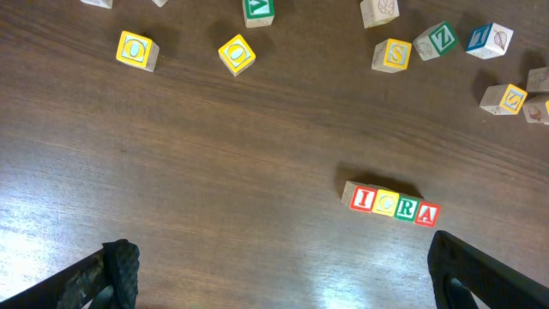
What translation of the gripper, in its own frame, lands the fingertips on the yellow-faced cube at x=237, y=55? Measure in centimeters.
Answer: Left 4.1 cm, up 3.6 cm and forward 24.8 cm.
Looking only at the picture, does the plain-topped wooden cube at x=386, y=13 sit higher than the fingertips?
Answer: Yes.
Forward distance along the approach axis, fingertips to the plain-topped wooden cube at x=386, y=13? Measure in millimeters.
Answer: 287 mm.
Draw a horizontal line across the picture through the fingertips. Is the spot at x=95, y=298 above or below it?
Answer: Below.
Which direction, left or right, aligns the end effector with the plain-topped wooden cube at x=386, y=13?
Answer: Right.
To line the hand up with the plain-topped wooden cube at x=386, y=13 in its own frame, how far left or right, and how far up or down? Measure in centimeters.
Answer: Right 12.8 cm and up 7.8 cm.
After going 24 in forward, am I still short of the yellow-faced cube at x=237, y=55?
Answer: No.
